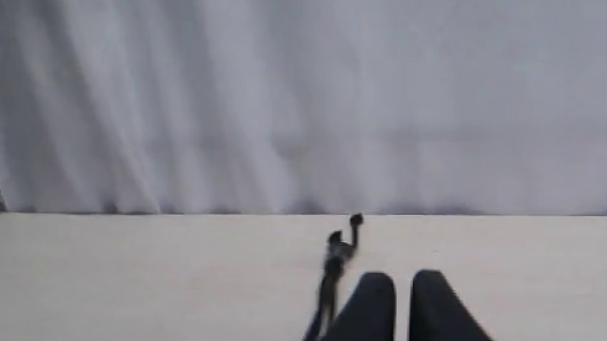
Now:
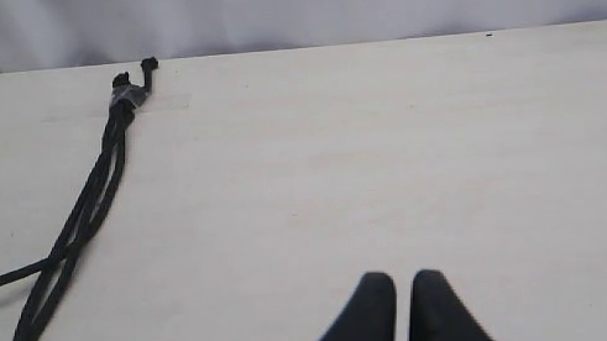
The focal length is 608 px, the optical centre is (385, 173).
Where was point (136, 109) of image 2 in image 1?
[345, 264]
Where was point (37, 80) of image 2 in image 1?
[267, 224]
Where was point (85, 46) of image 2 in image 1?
[307, 199]
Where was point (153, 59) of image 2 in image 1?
[360, 216]
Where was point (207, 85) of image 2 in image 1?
[403, 246]
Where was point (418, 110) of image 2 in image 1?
[600, 301]
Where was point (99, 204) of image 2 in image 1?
out of view
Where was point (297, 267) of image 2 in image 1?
out of view
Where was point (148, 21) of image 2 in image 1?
[360, 182]
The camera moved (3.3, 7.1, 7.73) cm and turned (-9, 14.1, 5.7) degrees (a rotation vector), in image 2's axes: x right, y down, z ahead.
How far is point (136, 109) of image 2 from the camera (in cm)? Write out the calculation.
Same point in image 1: (345, 264)
Lens distortion: small
Corrected for the turn = (345, 264) rotated by (9, -14.1, -5.7) degrees = (195, 181)
Disparity in y = 181 - 109 = 72 px
Pixels from centre = 181 - 173 = 8 px
Depth = (focal length * move down - pixels from centre * move ahead) / disparity = (608 * 7.1 - 8 * 7.73) / 72 = (4316.8 - 61.84) / 72 = 4254.96 / 72 = 59.1 cm
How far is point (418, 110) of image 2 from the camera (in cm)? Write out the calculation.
Same point in image 1: (600, 301)
Lens distortion: small
Corrected for the turn = (600, 301) rotated by (9, -14.1, -5.7) degrees = (446, 186)
Disparity in y = 186 - 110 = 76 px
Pixels from centre = 186 - 173 = 13 px
Depth = (focal length * move down - pixels from centre * move ahead) / disparity = (608 * 7.1 - 13 * 7.73) / 76 = (4316.8 - 100.49) / 76 = 4216.31 / 76 = 55.5 cm
